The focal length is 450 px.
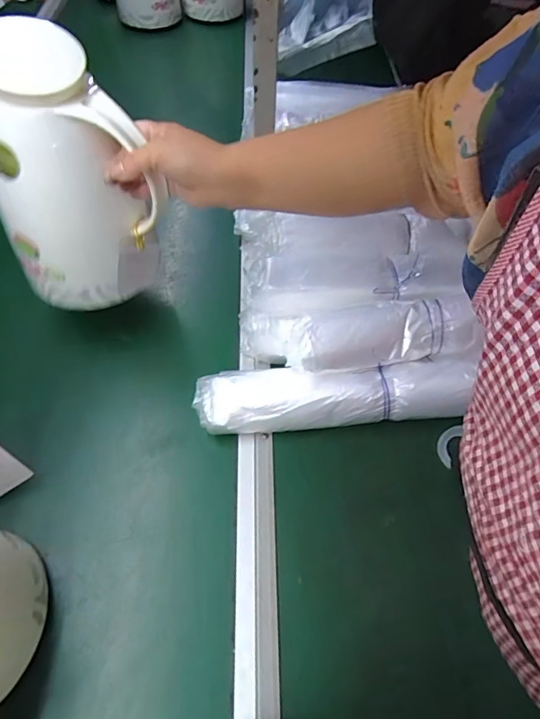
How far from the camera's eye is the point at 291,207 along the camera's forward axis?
1.394ft

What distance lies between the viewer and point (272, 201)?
417mm

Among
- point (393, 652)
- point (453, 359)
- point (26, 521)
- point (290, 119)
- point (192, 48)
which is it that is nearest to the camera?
point (393, 652)

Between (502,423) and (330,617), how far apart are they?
0.875ft

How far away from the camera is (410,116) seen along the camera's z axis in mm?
367

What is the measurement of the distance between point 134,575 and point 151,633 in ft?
0.176

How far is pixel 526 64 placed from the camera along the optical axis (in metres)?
0.242

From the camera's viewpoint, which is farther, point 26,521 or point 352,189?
point 26,521

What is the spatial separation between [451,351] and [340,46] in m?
0.747

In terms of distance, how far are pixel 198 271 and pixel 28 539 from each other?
0.408m

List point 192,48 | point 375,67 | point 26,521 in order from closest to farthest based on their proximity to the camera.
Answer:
point 26,521, point 375,67, point 192,48

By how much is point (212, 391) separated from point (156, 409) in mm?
84

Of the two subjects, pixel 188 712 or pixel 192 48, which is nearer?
pixel 188 712

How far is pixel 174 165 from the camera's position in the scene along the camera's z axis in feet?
1.260

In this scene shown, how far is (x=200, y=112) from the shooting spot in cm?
147.6

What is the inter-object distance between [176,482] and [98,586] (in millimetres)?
118

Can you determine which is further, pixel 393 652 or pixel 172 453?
pixel 172 453

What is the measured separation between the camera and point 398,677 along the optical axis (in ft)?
1.445

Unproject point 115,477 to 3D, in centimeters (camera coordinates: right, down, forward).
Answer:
(-17.0, 12.8, 52.1)

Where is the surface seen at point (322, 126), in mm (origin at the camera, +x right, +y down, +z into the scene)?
(50, -219, 403)

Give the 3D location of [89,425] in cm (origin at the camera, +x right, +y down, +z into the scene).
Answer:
(-21.4, 7.6, 55.7)

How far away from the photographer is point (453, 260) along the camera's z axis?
590mm

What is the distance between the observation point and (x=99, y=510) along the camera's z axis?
1.654ft
